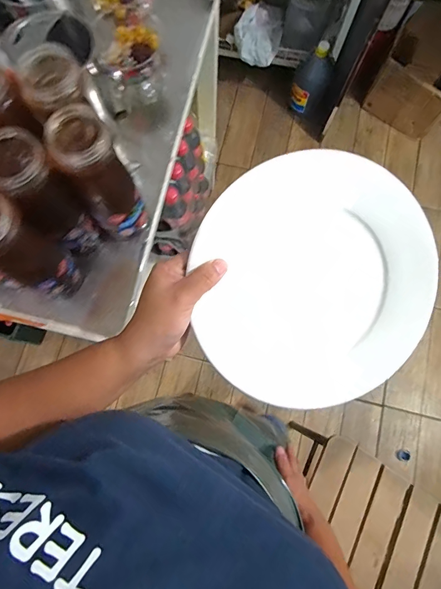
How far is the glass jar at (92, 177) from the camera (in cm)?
53.6
